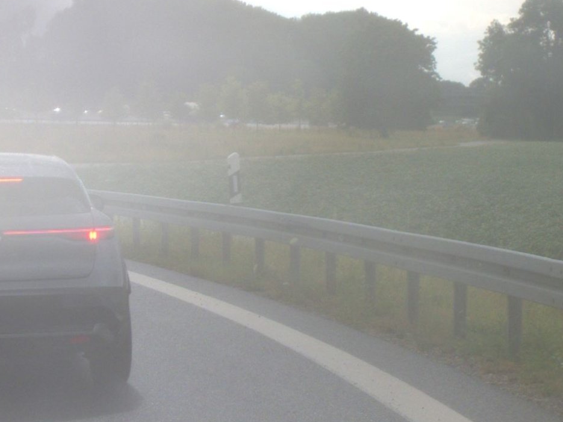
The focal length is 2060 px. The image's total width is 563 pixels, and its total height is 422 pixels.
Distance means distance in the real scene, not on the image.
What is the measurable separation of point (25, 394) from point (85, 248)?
2.95ft

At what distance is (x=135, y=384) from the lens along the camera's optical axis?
11831 mm

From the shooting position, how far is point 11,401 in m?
11.8

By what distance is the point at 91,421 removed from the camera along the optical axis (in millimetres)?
11793

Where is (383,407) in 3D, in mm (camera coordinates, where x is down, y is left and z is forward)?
(1101, -577, 11709)

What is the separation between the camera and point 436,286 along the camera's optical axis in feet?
55.4

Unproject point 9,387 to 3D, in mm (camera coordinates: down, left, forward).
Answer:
(1004, 1558, 11780)

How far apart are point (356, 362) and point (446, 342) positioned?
1420 mm

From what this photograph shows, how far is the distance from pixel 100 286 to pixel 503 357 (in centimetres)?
340

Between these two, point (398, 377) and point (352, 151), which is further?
point (352, 151)

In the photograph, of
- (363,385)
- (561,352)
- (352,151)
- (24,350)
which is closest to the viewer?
(24,350)

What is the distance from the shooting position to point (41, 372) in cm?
1181

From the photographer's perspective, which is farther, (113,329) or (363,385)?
(363,385)

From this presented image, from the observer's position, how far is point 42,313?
11.8m

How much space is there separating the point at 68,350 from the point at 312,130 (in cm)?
1117

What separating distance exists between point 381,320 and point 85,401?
5.67 meters

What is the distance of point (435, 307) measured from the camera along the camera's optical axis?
1702cm

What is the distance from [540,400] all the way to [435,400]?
648 mm

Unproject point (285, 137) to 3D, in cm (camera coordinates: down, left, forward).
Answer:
(-80, -4, 2275)

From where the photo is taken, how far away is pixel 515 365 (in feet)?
46.5

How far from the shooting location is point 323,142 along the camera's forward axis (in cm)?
2267

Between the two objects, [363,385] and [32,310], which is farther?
[363,385]

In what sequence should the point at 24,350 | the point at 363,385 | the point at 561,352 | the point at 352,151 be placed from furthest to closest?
the point at 352,151 → the point at 561,352 → the point at 363,385 → the point at 24,350
